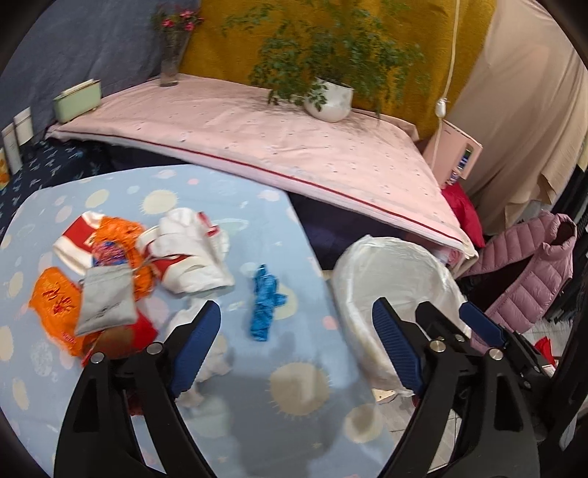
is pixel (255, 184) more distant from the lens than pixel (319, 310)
yep
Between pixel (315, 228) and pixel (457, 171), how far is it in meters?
0.589
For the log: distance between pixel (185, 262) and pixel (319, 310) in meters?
0.166
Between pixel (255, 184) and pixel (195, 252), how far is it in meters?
0.218
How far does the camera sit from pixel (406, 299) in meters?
0.422
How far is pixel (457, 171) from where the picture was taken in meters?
0.656
